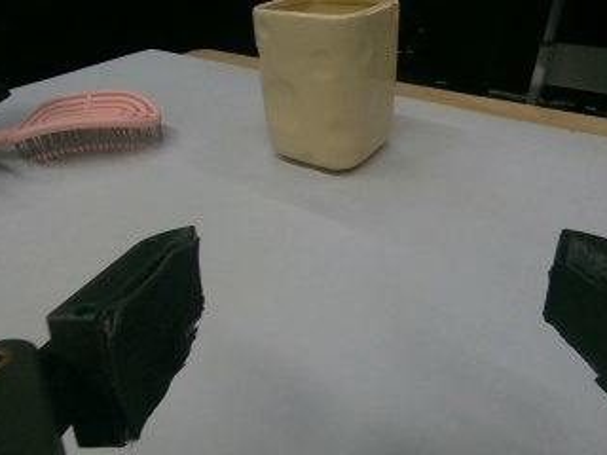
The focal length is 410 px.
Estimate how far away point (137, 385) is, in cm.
6.8
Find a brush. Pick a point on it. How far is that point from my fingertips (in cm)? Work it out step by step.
Where the fingertips would meet: at (363, 258), depth: about 11.2 cm
Brush: at (88, 124), depth: about 33.2 cm
Ahead = object depth - fingertip depth = 33.2 - 11.2 = 22.0 cm
Right of the fingertips: about -20.5 cm
Down from the fingertips: about -9.3 cm
Total distance = sqrt(ahead^2 + right^2 + down^2) = sqrt(22.0^2 + (-20.5)^2 + (-9.3)^2) = 31.5 cm
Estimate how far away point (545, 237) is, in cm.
24.8
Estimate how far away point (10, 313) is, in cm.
21.4
